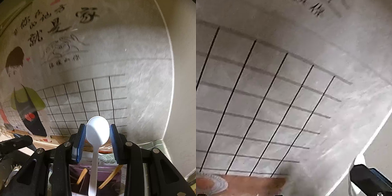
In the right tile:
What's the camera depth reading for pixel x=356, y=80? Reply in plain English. About 32 cm from the camera.
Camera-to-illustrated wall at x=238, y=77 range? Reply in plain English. Depth: 24 cm.
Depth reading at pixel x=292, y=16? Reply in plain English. 23 cm or so.
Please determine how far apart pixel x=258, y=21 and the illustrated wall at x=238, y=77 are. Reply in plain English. 7 cm
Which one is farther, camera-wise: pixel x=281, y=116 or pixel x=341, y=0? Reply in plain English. Pixel x=281, y=116 sits farther back.
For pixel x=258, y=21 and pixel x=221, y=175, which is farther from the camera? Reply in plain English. The farther one is pixel x=221, y=175.
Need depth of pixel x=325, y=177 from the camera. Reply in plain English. Roughly 43 cm from the viewpoint.
